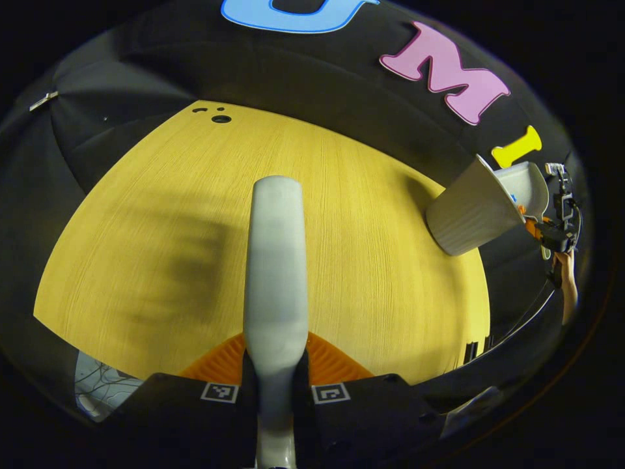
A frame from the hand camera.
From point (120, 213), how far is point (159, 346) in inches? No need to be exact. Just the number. 9
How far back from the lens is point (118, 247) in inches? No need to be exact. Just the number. 8
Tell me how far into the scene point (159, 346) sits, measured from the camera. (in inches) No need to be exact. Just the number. 6
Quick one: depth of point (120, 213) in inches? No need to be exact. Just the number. 9
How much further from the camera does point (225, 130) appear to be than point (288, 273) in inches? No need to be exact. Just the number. 12
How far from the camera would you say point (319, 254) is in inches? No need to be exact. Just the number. 13
